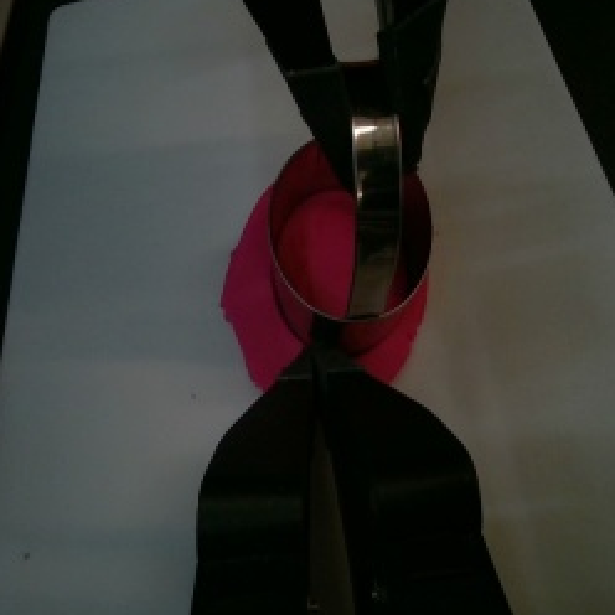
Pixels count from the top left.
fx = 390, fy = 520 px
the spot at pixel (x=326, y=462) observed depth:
136 millimetres
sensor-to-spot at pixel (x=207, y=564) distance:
70 millimetres
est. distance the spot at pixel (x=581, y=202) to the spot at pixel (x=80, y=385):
217 millimetres
